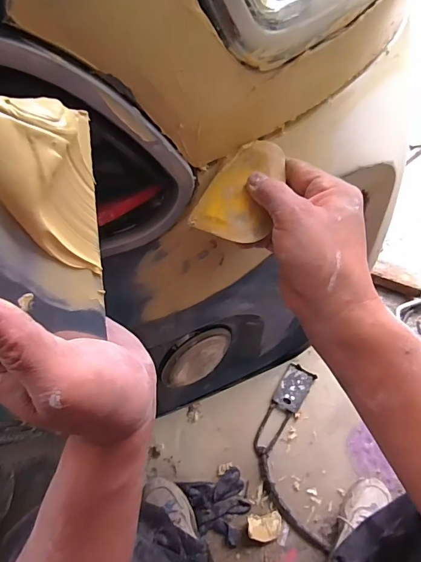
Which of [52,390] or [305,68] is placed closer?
[52,390]

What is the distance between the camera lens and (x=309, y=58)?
33.1 cm

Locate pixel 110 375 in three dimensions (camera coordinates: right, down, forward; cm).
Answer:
(-5.5, 5.1, 21.2)

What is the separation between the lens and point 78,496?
246 millimetres

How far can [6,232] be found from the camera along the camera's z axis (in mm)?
199

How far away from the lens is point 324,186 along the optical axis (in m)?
0.299

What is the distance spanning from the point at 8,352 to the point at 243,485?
77.8 cm

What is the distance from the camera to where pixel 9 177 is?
18.9cm

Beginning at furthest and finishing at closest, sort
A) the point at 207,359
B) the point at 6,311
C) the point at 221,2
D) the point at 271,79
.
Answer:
the point at 207,359 → the point at 271,79 → the point at 221,2 → the point at 6,311

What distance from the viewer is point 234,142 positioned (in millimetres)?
347

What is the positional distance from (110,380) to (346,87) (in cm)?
36.6

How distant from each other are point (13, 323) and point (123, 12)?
0.621ft

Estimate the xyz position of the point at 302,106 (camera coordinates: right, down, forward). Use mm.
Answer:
(86, -163, 363)

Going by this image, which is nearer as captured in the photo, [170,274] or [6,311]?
[6,311]

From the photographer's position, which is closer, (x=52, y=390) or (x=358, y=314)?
(x=52, y=390)

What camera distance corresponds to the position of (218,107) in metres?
0.308

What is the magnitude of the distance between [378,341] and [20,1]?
0.290 m

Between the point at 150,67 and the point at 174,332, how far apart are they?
0.257m

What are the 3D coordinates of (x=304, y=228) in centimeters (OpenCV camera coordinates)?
(6.5, -3.7, 26.9)

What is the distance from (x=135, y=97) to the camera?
26.6 centimetres

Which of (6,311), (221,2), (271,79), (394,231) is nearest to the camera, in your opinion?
(6,311)

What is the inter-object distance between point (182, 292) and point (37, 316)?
7.50 inches

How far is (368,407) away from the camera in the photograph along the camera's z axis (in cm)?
28.7
